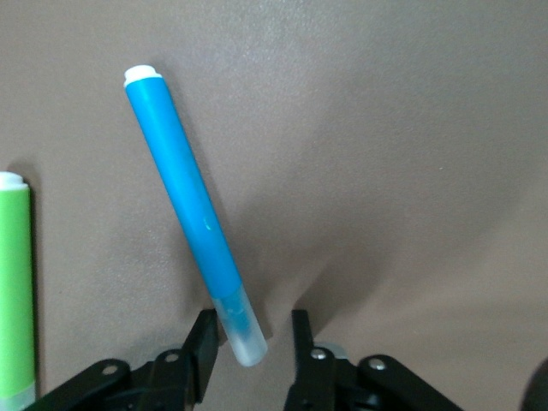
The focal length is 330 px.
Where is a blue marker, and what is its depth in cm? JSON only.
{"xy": [190, 218], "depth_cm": 13.0}
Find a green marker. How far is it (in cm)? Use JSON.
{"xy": [15, 283], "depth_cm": 13.8}
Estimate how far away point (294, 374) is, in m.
0.16
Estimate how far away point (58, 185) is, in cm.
14.0
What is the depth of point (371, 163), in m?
0.14
